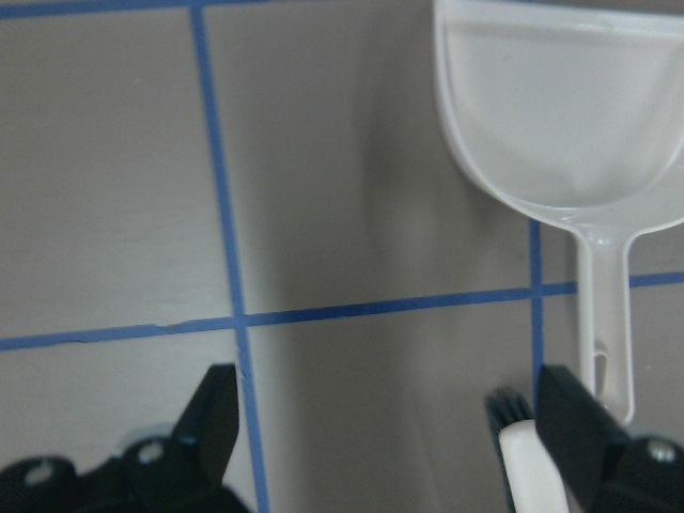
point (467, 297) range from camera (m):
0.390
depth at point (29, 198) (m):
0.357
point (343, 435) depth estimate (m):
0.393
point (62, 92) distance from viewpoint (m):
0.351
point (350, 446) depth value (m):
0.394
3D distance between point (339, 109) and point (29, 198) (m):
0.234
